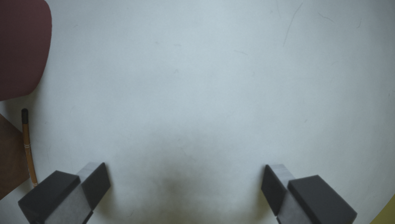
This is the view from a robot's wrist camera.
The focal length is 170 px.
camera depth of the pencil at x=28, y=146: 10.2cm
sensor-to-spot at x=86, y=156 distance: 10.5cm
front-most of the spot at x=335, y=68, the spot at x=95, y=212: the spot at x=335, y=68
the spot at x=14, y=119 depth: 10.1cm
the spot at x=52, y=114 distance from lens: 9.9cm
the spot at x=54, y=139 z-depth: 10.3cm
